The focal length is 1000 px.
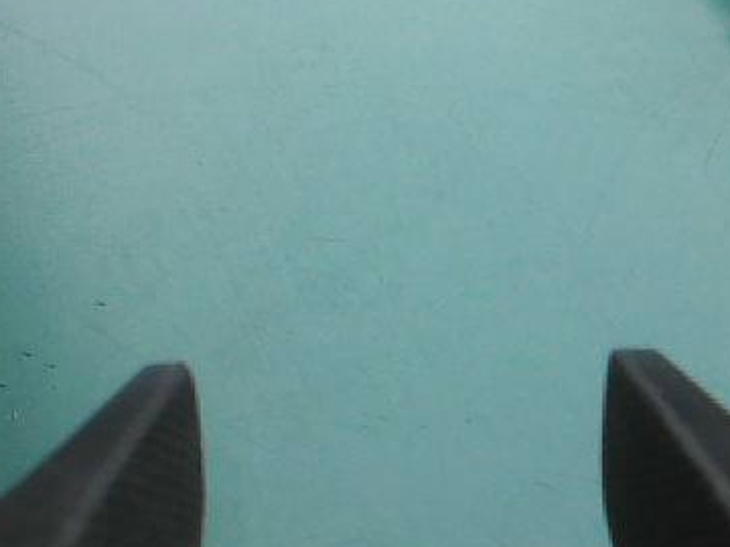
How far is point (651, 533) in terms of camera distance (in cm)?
10.4

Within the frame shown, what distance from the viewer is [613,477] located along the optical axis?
4.57 inches

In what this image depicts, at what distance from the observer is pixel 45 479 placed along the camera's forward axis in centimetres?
9.3

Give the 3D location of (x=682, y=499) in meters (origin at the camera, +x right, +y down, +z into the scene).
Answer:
(0.029, 0.020, 0.094)

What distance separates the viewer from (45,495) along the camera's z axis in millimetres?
90

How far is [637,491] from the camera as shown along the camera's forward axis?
0.11 m

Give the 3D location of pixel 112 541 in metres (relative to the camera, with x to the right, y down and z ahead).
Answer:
(-0.022, 0.023, 0.092)

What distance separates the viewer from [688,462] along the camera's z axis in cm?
9.2

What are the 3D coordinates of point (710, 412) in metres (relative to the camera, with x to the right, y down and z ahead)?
(0.034, 0.014, 0.100)

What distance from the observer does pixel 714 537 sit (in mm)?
86

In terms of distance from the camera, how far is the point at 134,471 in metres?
0.10

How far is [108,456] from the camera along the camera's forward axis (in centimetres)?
9.6
